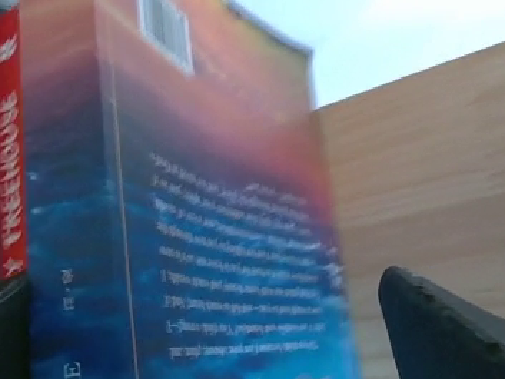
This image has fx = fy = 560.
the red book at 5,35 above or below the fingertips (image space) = above
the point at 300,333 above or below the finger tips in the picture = below
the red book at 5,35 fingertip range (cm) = 10
